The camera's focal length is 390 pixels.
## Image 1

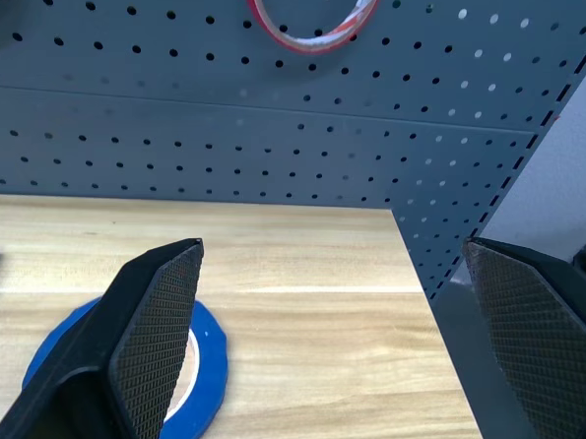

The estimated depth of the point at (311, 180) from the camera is 15 inches.
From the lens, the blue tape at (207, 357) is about 9 inches away.
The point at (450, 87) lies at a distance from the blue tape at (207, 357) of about 11 inches.
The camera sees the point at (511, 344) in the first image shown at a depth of 3 inches.
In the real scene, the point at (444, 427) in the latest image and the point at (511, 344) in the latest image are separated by 7 inches, point to point.
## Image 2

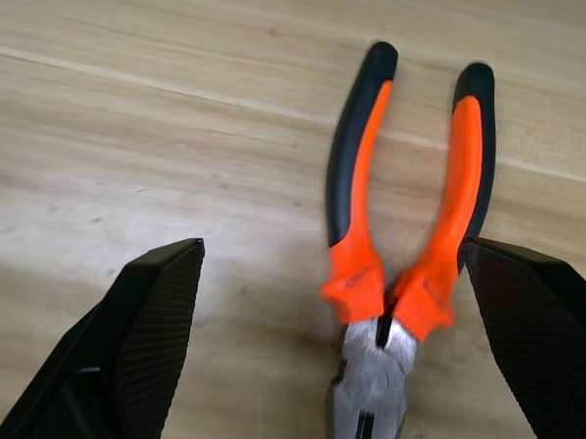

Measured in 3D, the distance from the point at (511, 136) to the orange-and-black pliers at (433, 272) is 3 inches.
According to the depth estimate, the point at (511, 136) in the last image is 7 inches from the camera.
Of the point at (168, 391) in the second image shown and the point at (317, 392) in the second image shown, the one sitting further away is the point at (317, 392) in the second image shown.
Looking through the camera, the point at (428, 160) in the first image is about 15 inches away.
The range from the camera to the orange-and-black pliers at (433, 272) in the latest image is 5 inches.
